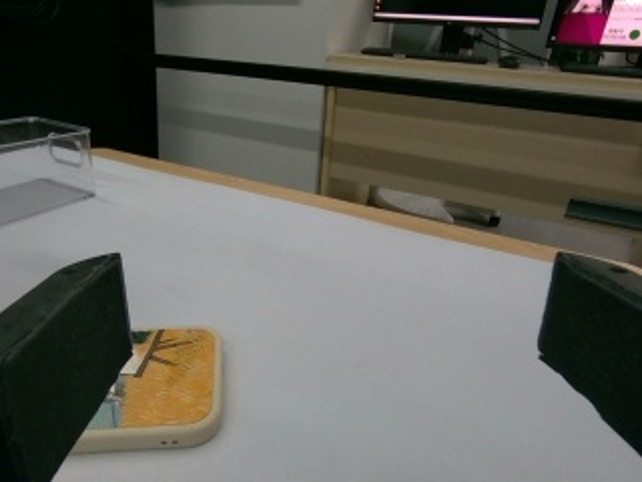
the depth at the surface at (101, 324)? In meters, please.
0.08m
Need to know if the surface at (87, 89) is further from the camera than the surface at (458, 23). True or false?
false
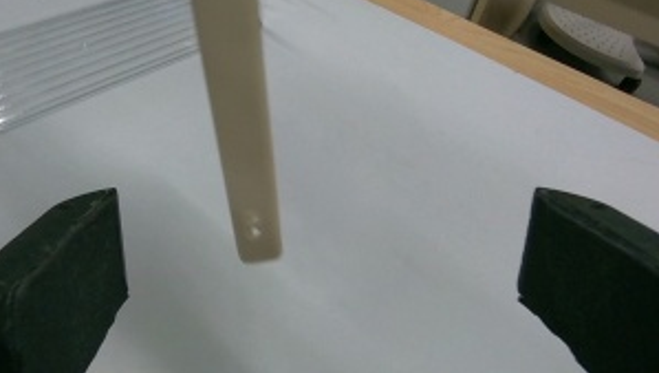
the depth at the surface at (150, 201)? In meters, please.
0.23m
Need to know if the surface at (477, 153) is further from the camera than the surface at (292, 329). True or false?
true
